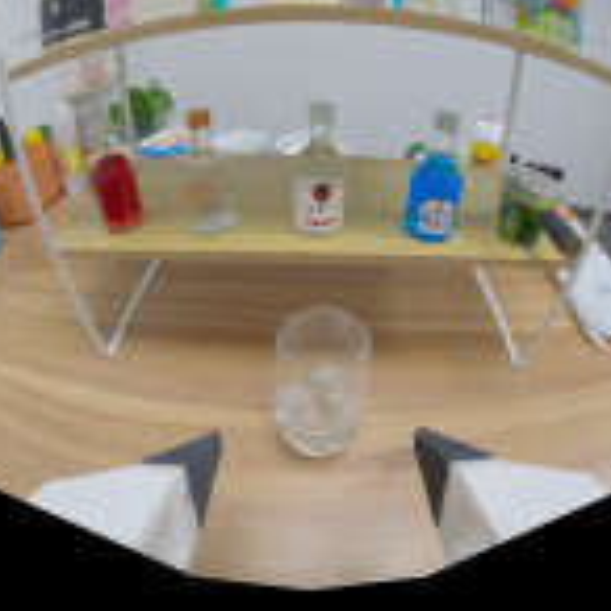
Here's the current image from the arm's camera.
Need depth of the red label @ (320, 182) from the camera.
~242 millimetres
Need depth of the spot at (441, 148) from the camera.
~232 millimetres
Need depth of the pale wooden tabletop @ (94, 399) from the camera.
~342 millimetres
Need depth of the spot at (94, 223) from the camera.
~302 millimetres
